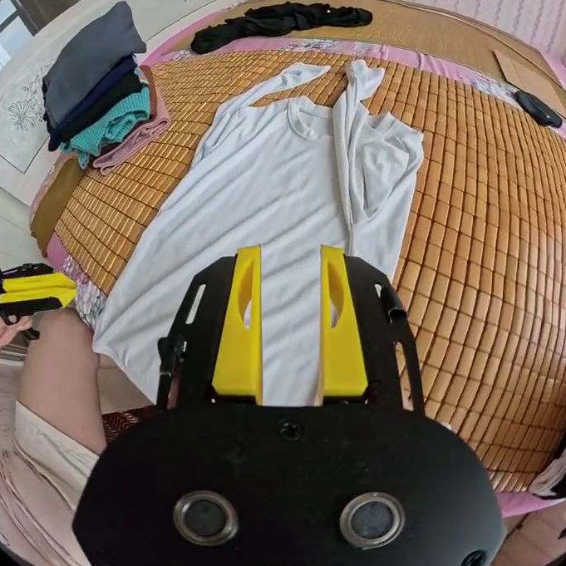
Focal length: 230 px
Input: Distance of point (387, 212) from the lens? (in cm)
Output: About 28.6 cm.
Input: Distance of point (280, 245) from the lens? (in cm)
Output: About 30.9 cm.
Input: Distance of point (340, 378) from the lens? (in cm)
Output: About 6.5 cm.
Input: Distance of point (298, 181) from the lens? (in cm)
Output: About 32.9 cm.
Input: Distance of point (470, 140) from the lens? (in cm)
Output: About 28.4 cm.
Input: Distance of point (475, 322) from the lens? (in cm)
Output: About 23.4 cm.
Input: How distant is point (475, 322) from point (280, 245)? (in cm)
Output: 27.9 cm or so.
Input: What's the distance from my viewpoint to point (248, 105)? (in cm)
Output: About 38.7 cm.
